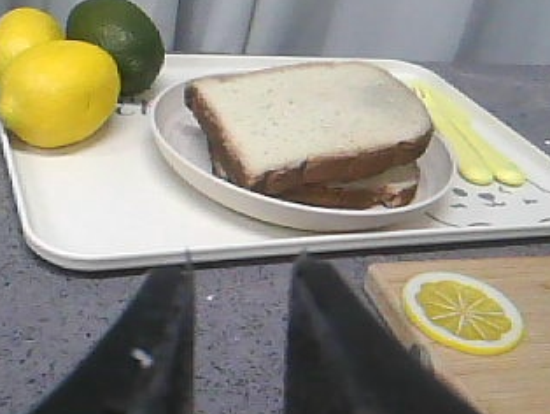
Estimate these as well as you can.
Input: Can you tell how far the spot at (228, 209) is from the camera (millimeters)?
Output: 509
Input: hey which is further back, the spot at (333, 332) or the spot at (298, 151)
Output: spot at (298, 151)
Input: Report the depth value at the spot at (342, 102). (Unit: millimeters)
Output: 539
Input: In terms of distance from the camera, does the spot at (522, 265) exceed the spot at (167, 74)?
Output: nope
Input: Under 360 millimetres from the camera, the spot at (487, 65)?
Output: nope
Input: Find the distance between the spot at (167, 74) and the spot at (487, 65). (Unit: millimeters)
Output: 339
